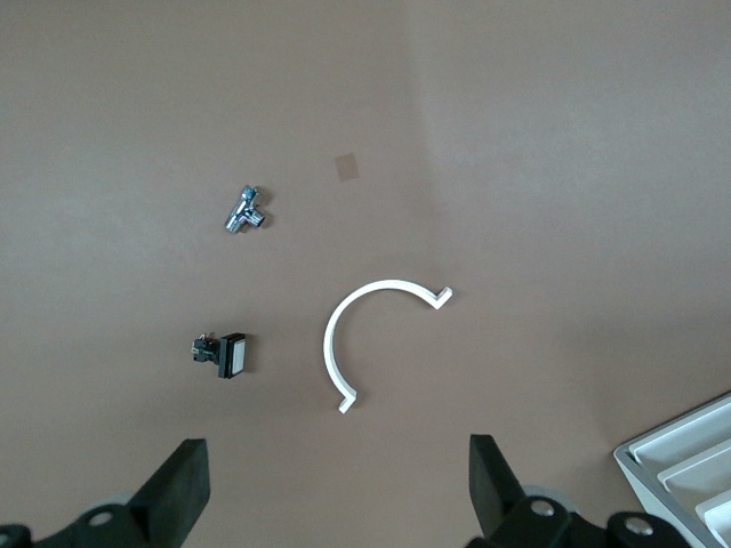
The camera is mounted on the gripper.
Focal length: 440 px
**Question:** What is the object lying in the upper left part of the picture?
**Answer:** It is a shiny, T-shaped metal fitting.

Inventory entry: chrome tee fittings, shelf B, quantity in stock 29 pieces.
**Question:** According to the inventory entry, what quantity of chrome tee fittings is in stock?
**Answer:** 29 pieces

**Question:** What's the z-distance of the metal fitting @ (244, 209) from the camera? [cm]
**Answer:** 53

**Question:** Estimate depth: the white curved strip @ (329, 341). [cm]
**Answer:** 54

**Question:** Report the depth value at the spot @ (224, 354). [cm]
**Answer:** 53

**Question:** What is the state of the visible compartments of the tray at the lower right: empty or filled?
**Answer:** Empty

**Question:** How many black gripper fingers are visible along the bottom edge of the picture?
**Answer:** There are two black gripper fingers.

